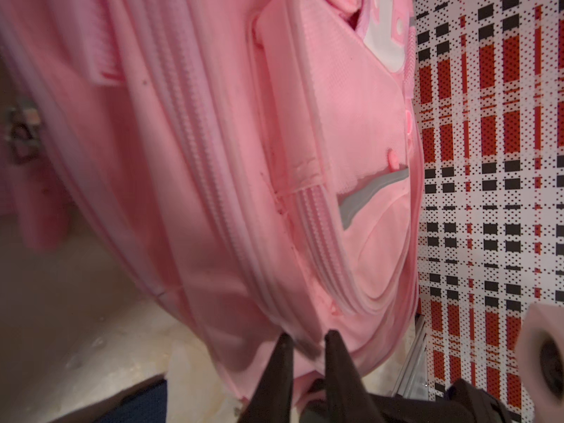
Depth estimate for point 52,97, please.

Around 64 millimeters

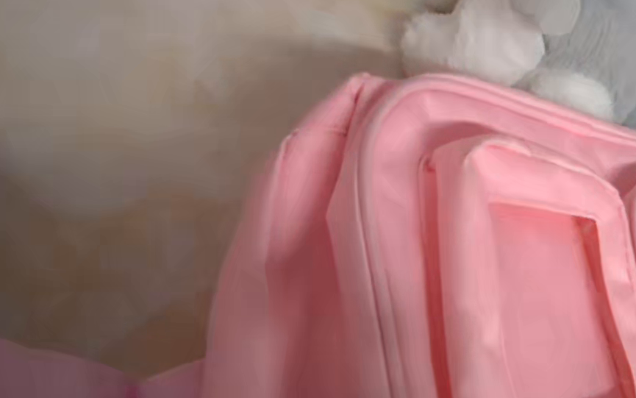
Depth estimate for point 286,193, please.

Around 154 millimeters

